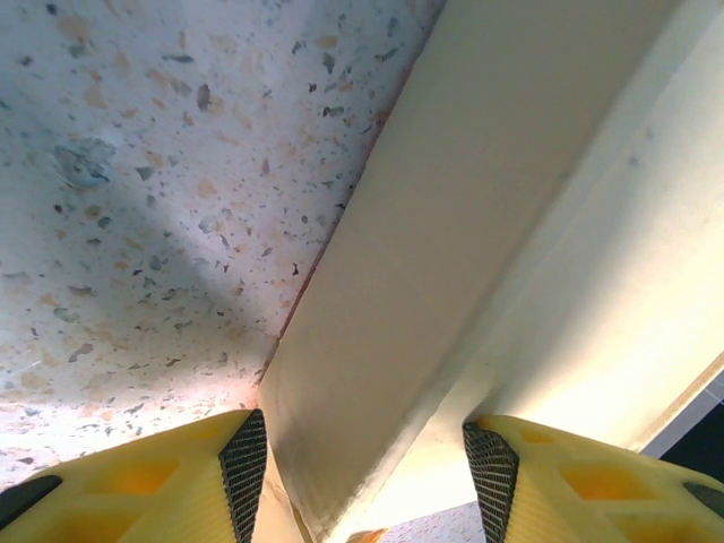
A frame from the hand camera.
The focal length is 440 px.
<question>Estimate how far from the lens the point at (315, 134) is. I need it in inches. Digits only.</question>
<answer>3.1</answer>
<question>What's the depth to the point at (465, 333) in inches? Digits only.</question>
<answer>2.8</answer>
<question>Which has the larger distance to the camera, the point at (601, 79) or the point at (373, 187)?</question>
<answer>point at (373, 187)</answer>
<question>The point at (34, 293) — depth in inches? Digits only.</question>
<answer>2.8</answer>
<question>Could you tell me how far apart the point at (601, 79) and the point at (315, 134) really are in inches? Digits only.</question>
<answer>1.8</answer>
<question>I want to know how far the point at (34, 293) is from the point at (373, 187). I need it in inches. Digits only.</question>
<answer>2.4</answer>
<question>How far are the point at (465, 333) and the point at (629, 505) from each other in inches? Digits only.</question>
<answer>1.2</answer>
